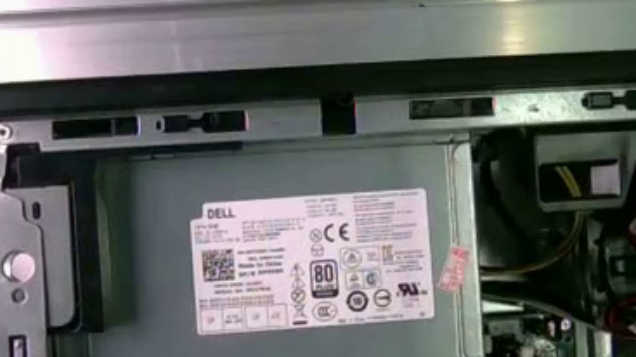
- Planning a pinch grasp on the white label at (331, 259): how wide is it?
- About 42 millimetres
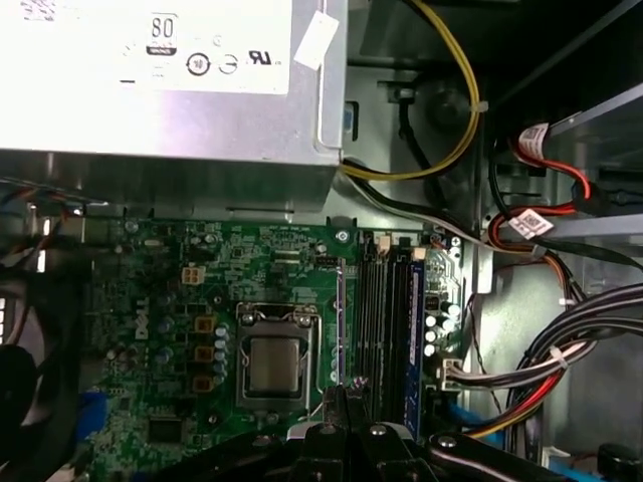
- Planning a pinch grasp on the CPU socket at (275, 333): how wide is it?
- About 46 millimetres
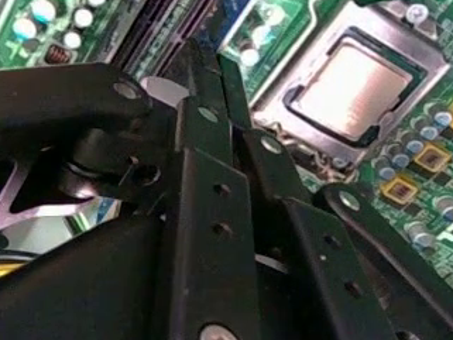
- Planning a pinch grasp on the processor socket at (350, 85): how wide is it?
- About 57 millimetres
